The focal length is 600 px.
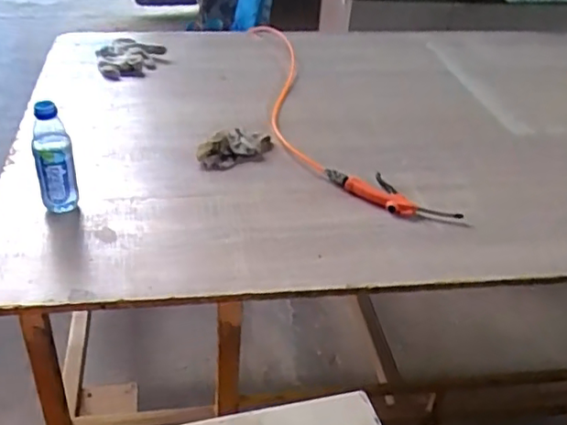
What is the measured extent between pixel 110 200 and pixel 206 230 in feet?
0.657

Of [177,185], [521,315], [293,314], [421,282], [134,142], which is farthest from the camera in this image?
[521,315]

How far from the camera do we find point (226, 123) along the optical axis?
140.2 centimetres

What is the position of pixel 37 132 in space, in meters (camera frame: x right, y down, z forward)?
(-0.406, -0.132, 0.977)

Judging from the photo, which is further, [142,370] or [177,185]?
[142,370]

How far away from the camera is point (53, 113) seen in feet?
3.173

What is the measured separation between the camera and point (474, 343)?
210.1 cm

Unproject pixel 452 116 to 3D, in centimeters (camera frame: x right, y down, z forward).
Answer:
(41.0, -23.3, 149.2)

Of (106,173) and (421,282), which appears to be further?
(106,173)

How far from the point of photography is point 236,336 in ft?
3.633

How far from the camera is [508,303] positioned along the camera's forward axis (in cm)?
203.9

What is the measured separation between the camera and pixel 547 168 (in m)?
1.323

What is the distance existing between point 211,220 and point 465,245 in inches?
18.24

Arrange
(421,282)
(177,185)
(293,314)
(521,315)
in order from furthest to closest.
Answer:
(521,315) → (293,314) → (177,185) → (421,282)

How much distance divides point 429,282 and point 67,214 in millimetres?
650

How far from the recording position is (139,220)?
42.68 inches

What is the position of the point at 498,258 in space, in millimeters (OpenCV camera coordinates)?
(370, 80, 1060)

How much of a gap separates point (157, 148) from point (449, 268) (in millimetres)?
659

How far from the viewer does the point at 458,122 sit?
1.470 metres

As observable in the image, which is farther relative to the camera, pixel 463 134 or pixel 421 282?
pixel 463 134

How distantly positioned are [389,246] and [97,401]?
787 millimetres

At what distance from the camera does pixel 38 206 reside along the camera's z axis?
106.3cm

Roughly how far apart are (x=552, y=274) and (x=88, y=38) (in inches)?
51.26
